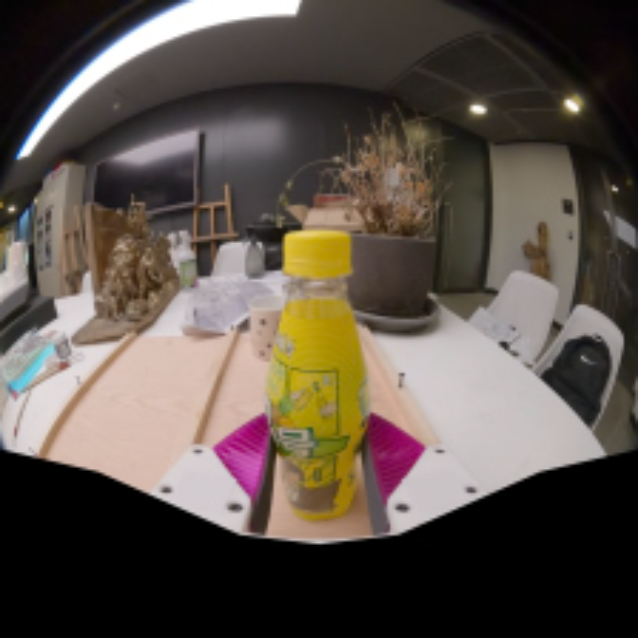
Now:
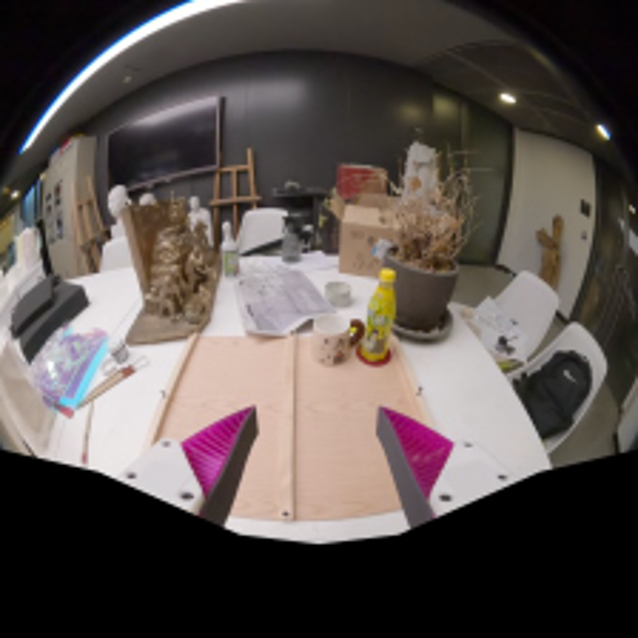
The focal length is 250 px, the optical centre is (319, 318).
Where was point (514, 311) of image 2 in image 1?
[510, 317]
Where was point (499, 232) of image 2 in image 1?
[485, 255]
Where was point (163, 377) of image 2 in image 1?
[87, 368]
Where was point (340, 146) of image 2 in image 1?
[316, 179]
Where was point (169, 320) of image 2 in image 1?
[112, 321]
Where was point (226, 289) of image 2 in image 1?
[180, 300]
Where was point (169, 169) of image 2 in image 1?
[150, 205]
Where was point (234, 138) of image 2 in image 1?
[213, 174]
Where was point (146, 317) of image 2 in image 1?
[95, 321]
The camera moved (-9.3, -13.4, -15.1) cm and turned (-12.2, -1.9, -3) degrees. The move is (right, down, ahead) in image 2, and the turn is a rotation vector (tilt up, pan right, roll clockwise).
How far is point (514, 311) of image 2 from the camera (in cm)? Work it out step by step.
In image 1: (510, 317)
Lens distortion: too large to triangulate
Depth by eye ≈ 118.9 cm
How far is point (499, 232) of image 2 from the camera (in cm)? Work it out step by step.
In image 1: (485, 255)
Lens distortion: too large to triangulate
Depth by eye ≈ 306.9 cm
